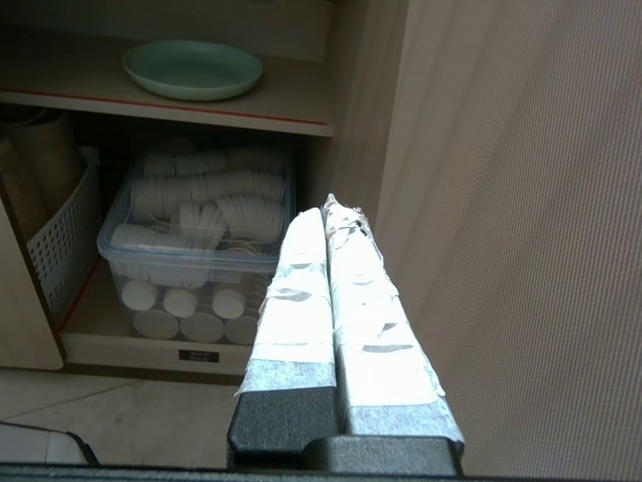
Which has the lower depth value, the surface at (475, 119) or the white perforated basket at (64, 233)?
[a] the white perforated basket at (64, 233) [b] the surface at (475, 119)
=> [b] the surface at (475, 119)
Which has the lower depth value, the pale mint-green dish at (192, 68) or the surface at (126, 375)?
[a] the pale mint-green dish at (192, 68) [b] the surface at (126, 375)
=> [a] the pale mint-green dish at (192, 68)
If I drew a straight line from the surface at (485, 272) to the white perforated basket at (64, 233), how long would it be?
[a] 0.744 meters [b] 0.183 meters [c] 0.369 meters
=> [a] 0.744 meters
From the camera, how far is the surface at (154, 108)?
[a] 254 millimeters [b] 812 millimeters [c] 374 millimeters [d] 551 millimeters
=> [d] 551 millimeters
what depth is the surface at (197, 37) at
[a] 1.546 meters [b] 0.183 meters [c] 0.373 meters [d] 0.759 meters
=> [d] 0.759 meters
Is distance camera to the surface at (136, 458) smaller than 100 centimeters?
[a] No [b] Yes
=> [b] Yes
